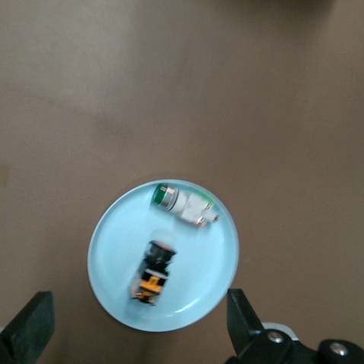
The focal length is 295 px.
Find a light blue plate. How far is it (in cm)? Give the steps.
Location: (109, 227)
Edges: (107, 312), (218, 200)
Size in the image = √((218 - 107)² + (312 - 200)²) = 158 px
True size ≈ 18.7 cm
Distance from the camera = focal length · true size / size in the image = 295 · 18.7 / 158 = 34.9 cm
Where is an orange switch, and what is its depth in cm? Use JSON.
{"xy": [155, 274], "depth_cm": 33.2}
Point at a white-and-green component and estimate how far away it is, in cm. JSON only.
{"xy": [182, 205], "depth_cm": 33.7}
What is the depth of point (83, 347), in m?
0.351
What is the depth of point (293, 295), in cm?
42.0
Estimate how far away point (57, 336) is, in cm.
34.3
